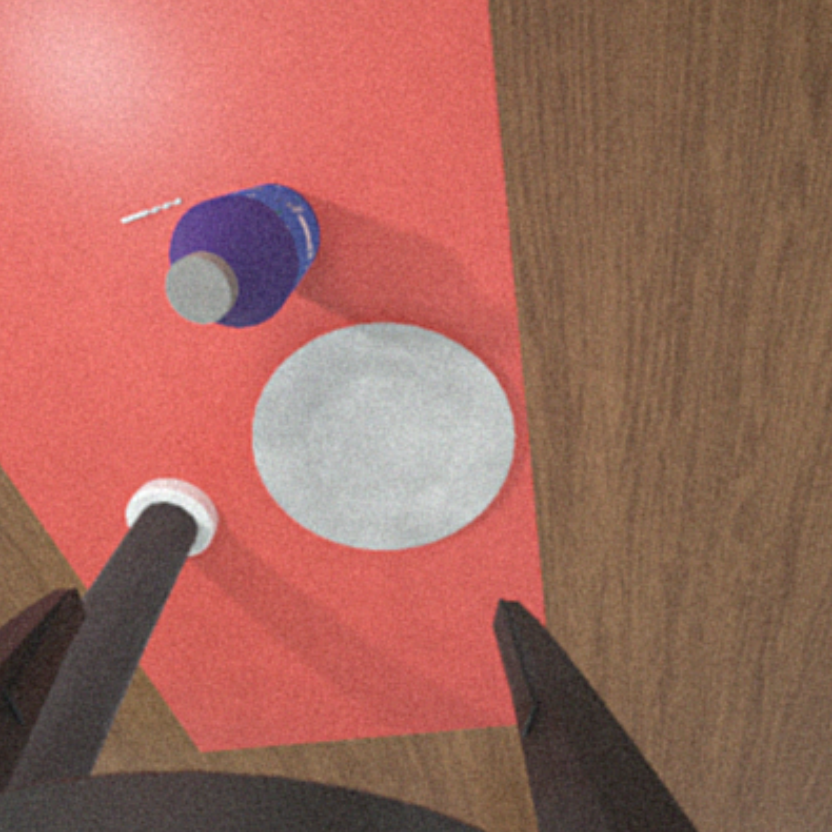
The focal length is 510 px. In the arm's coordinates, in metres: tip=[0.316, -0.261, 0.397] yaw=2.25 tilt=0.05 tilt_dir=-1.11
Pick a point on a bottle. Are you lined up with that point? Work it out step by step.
Bottle: at (245, 251)
Where the gripper would land: (361, 272)
Offset right in the image ≈ -0.052 m
Offset up in the image ≈ 0.038 m
Image right, in the arm's axes = (cos(yaw), sin(yaw)) = (cos(2.25), sin(2.25)) = (-0.628, 0.778)
Image up, in the arm's axes = (-sin(yaw), cos(yaw)) = (-0.778, -0.628)
Move = offset right * image right + offset up * image up = -0.052 * (-0.628, 0.778) + 0.038 * (-0.778, -0.628) = (0.003, -0.064) m
Goal = tip + move = (0.316, -0.261) + (0.003, -0.064) = (0.319, -0.325) m
Length of the move = sqrt(0.003^2 + (-0.064)^2) = 0.064 m
Lined up (within 0.02 m)? 0.064 >= 0.02, so no
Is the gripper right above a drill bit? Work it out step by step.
Drill bit: at (154, 209)
Where the gripper would land: (361, 272)
Offset right in the image ≈ -0.160 m
Offset up in the image ≈ 0.041 m
Image right, in the arm's axes = (cos(yaw), sin(yaw)) = (cos(2.25), sin(2.25)) = (-0.628, 0.778)
Image up, in the arm's axes = (-sin(yaw), cos(yaw)) = (-0.778, -0.628)
Move = offset right * image right + offset up * image up = -0.160 * (-0.628, 0.778) + 0.041 * (-0.778, -0.628) = (0.069, -0.150) m
Goal = tip + move = (0.316, -0.261) + (0.069, -0.150) = (0.385, -0.411) m
Length of the move = sqrt(0.069^2 + (-0.150)^2) = 0.165 m
Lined up (within 0.02 m)? 0.165 >= 0.02, so no
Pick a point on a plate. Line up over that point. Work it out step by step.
Plate: at (382, 437)
Where the gripper would land: (361, 272)
Offset right in the image ≈ 0.024 m
Offset up in the image ≈ -0.147 m
Image right, in the arm's axes = (cos(yaw), sin(yaw)) = (cos(2.25), sin(2.25)) = (-0.628, 0.778)
Image up, in the arm's axes = (-sin(yaw), cos(yaw)) = (-0.778, -0.628)
Move = offset right * image right + offset up * image up = 0.024 * (-0.628, 0.778) + (-0.147) * (-0.778, -0.628) = (0.099, 0.111) m
Goal = tip + move = (0.316, -0.261) + (0.099, 0.111) = (0.415, -0.150) m
Length of the move = sqrt(0.099^2 + 0.111^2) = 0.149 m
Lined up already (within 0.02 m)? 0.149 >= 0.02, so no
